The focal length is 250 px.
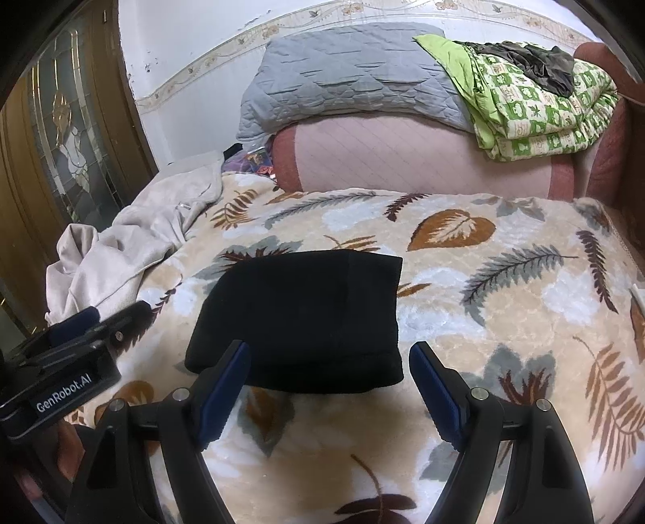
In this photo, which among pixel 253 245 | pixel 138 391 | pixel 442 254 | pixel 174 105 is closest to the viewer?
pixel 138 391

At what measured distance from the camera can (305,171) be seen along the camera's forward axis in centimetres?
58.3

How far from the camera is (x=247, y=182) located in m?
0.611

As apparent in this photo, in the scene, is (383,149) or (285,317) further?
(383,149)

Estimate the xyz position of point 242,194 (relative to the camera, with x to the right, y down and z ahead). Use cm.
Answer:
(-21.2, -20.4, 56.2)

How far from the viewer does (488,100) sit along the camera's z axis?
0.297 m

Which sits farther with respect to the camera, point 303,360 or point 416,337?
point 416,337

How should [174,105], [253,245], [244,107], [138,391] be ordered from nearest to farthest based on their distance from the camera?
1. [138,391]
2. [253,245]
3. [244,107]
4. [174,105]

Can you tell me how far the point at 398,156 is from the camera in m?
0.486

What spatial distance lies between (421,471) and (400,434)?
3.8 centimetres

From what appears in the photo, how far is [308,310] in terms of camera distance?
0.226 m

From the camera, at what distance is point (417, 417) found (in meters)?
0.174

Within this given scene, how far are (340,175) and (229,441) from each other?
56.0cm

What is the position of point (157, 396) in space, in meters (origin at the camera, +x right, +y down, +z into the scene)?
(-0.199, 0.138, 0.213)

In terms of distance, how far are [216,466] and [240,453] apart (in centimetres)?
2.9

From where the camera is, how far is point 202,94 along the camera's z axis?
29.70 inches

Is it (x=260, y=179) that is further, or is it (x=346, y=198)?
(x=260, y=179)

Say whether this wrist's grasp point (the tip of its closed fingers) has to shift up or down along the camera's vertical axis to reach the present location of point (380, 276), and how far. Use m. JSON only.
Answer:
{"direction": "up", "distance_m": 0.038}

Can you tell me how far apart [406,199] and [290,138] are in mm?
339

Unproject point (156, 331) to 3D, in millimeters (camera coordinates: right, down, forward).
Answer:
(-240, 75, 280)

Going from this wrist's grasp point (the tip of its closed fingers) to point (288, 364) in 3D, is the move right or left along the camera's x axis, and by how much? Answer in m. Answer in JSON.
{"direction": "left", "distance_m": 0.034}

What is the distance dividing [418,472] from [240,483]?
14.6cm

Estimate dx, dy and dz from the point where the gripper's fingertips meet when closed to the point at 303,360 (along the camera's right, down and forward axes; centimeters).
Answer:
(-2.2, 3.0, 6.3)

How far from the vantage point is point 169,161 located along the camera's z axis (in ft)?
3.390

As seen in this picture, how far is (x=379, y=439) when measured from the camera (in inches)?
6.63

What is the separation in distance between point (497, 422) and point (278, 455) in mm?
180

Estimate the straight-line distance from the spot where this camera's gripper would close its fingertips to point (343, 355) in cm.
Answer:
6.4
